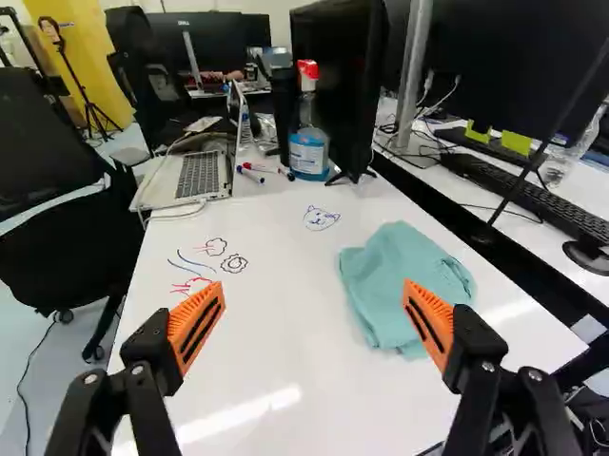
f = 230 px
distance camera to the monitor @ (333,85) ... 52 cm.
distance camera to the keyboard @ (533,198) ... 51 cm.
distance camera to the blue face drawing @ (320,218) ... 51 cm.
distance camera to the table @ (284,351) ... 29 cm.
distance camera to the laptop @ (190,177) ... 63 cm.
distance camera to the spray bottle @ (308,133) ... 57 cm.
